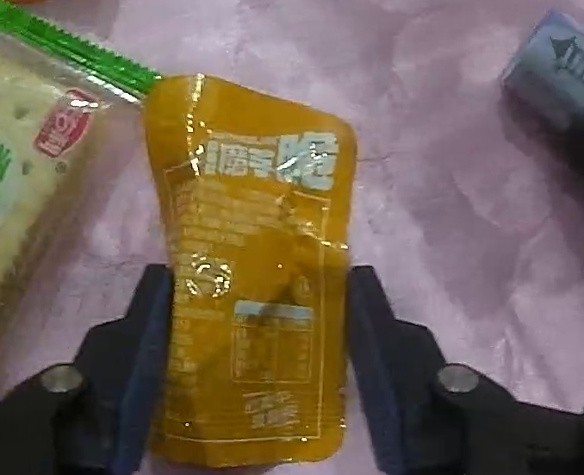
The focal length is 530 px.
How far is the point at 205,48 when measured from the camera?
0.439 feet

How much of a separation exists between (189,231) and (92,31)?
0.224ft

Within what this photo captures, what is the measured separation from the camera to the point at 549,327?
0.122 m

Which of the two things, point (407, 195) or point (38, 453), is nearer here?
point (38, 453)

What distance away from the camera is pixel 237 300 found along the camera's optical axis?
11.4cm

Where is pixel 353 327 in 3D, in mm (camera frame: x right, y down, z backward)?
(13, 19, -107)

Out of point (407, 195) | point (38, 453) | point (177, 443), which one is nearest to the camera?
point (38, 453)

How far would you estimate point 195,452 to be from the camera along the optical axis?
107 mm

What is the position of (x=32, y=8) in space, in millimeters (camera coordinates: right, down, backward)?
(-79, -67, -134)

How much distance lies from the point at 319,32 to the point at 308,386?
9.2 cm

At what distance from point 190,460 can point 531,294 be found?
0.292 ft

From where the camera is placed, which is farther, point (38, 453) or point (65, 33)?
point (65, 33)

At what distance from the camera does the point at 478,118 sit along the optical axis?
0.134 meters

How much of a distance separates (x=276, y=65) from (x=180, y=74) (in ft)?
0.084

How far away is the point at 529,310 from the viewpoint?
0.401 ft

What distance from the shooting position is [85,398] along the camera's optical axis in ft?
0.254

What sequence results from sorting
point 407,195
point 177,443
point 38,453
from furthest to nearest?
point 407,195
point 177,443
point 38,453

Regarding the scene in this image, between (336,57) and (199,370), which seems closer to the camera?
(199,370)

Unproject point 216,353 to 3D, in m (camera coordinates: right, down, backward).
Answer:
(-0.016, 0.026, -0.112)

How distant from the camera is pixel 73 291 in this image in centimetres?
11.7

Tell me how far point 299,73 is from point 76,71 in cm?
6.1

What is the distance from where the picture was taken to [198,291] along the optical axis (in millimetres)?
113

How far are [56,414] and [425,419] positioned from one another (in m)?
0.056
